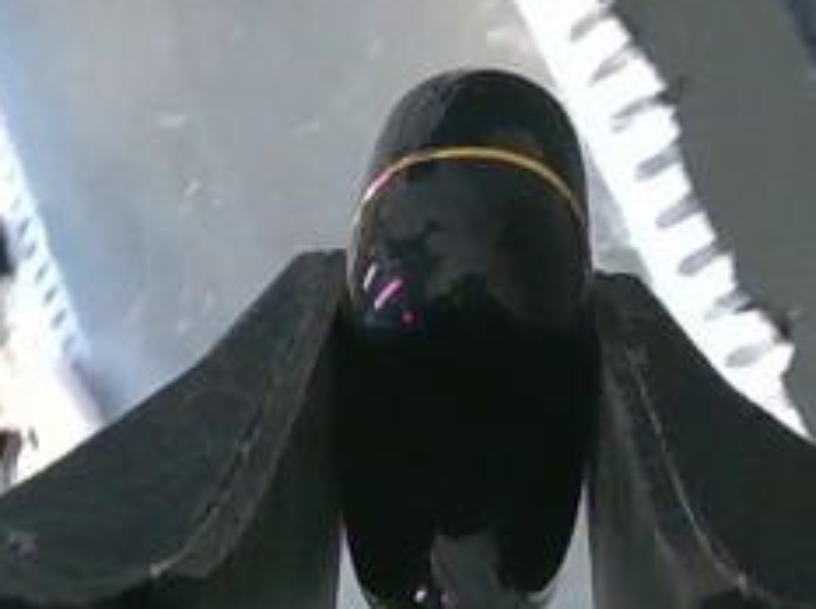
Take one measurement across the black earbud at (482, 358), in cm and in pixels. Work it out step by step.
Real size ≈ 2.2 cm
Opposite edges: (341, 358), (597, 358)
Size in the image = 597 - 341 = 256 px
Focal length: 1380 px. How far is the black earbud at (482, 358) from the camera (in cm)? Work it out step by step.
Distance = focal length × real size / size in the image = 1380 × 2.2 / 256 = 11.9 cm
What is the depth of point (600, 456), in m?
0.11
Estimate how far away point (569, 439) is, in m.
0.12
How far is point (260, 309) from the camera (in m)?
0.13
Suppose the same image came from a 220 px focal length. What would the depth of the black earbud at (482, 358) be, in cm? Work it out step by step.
Distance = focal length × real size / size in the image = 220 × 2.2 / 256 = 1.9 cm
